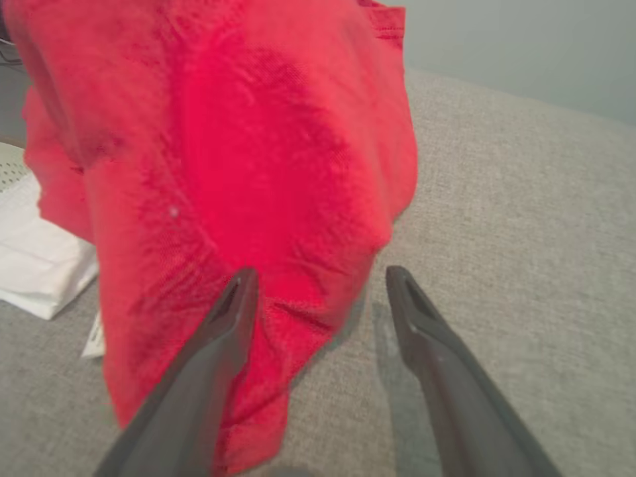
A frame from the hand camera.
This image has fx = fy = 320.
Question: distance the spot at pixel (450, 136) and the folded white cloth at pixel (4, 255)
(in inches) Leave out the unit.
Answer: 9

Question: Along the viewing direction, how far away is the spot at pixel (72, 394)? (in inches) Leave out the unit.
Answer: 4

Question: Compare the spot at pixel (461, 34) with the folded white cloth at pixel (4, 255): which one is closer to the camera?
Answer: folded white cloth at pixel (4, 255)

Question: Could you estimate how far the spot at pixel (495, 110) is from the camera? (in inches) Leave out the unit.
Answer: 8

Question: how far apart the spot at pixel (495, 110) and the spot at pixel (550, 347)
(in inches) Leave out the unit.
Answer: 7

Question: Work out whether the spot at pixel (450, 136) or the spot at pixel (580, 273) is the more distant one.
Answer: spot at pixel (450, 136)

